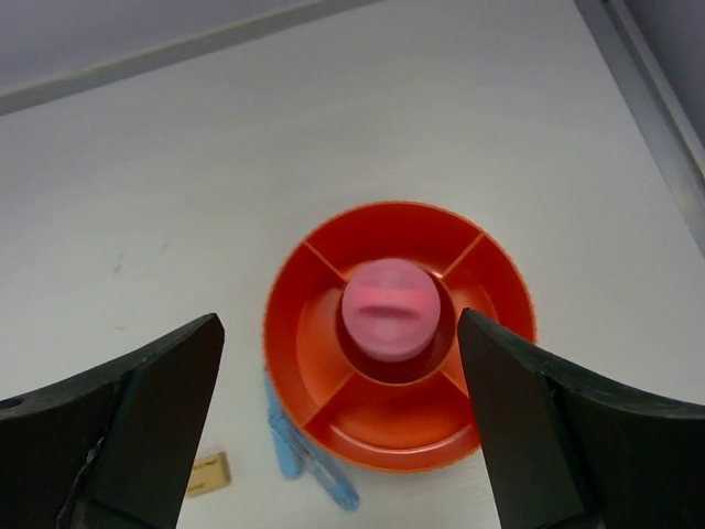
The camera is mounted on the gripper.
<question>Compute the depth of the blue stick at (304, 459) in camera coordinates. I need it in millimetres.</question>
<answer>306 mm</answer>
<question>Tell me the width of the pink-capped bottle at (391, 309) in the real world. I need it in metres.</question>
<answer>0.046 m</answer>
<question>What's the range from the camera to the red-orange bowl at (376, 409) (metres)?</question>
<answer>0.246 m</answer>
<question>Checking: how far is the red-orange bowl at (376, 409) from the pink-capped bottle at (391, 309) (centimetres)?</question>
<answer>8.4 cm</answer>
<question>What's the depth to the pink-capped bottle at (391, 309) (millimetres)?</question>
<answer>189 mm</answer>
